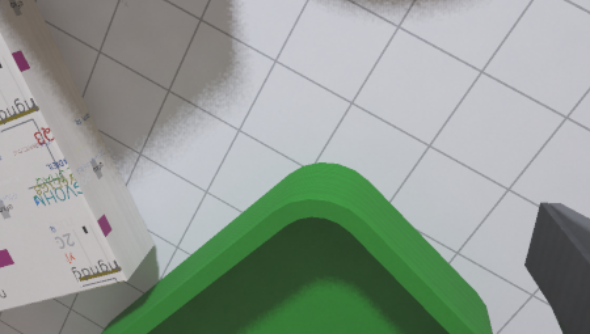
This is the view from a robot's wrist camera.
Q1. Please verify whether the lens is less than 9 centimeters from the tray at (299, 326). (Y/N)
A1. N

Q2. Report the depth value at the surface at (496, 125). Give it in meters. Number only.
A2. 0.154

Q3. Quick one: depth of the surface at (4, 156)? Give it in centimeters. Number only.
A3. 15.8

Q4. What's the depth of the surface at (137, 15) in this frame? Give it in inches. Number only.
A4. 6.2

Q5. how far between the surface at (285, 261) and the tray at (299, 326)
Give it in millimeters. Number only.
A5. 24

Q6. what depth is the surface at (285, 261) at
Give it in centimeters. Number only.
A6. 17.9

